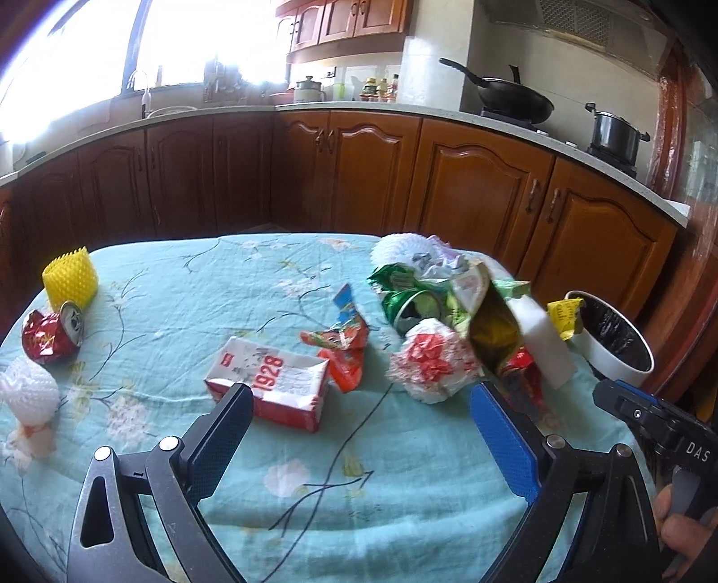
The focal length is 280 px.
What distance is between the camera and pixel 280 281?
389 millimetres

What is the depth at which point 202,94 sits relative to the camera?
46.28 inches

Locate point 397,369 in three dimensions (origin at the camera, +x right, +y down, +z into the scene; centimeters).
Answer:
(2.8, 5.0, 22.1)

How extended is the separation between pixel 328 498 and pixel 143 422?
16.2cm

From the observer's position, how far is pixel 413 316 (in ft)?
0.930

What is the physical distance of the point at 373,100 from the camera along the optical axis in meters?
1.404

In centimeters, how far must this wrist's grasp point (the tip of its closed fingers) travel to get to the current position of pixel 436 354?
9.4

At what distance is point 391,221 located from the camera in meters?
1.150

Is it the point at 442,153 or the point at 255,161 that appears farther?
the point at 255,161

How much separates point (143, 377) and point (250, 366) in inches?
5.01

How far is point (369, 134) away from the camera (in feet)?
3.356

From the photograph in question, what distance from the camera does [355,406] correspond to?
212 mm

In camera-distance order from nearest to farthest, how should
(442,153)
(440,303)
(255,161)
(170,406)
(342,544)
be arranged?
(342,544), (170,406), (440,303), (442,153), (255,161)

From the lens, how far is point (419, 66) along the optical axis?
0.989m

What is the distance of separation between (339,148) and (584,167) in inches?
39.82

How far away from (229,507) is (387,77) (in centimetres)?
196.7

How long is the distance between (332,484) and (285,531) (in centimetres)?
4.5

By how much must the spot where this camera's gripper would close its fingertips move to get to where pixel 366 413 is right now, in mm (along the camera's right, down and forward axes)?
(3, 48, 77)

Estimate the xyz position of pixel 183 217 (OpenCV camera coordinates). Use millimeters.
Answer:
(-941, -467, 1219)

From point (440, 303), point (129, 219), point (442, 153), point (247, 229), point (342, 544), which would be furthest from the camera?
point (247, 229)

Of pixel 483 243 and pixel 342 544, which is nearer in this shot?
pixel 342 544

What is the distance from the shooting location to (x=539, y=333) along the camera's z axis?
0.647 feet

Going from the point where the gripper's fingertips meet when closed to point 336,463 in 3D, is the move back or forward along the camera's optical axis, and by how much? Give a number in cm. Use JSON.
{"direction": "forward", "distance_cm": 3.7}

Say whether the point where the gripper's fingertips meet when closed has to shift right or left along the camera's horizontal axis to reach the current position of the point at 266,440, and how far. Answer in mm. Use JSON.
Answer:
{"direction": "left", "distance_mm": 66}

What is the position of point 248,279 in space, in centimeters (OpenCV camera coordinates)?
(-16.4, -3.8, 38.4)

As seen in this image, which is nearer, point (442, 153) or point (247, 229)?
point (442, 153)

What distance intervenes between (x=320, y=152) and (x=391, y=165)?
0.424 meters
